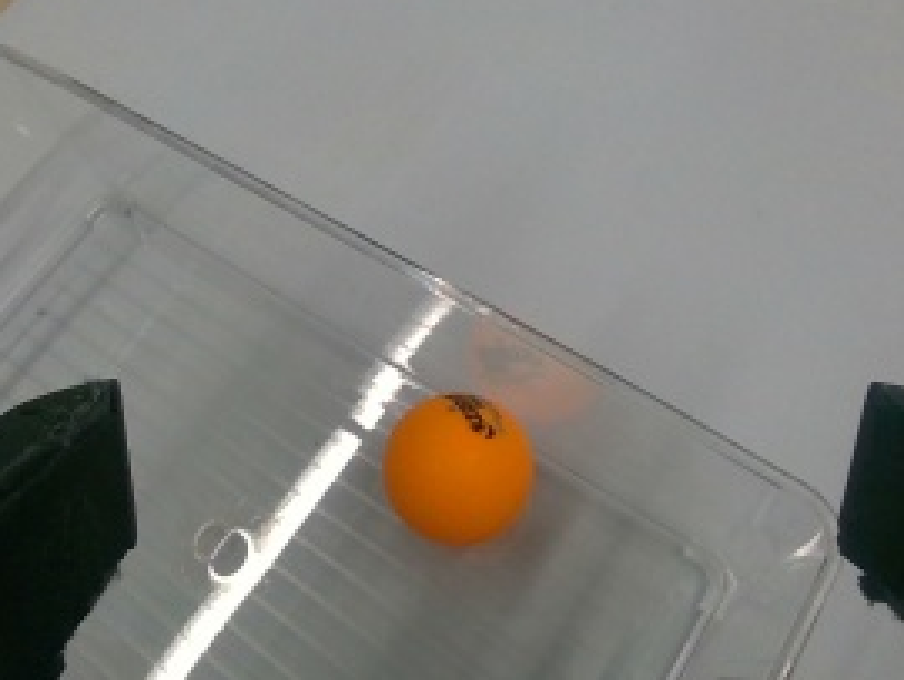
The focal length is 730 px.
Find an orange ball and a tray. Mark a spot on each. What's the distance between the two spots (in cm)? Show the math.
Orange ball: at (460, 460), depth ~ 18.0 cm
Tray: at (35, 249), depth ~ 27.8 cm
Offset in the image plane ~ 17.2 cm
Depth offset = 27.8 - 18.0 = 9.8 cm
Distance = sqrt(offset in the image plane**2 + depth offset**2) = sqrt(17.2**2 + 9.8**2) = 19.8 cm
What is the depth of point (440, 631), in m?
0.21
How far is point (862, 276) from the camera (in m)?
0.23
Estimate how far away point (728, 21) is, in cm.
27.3
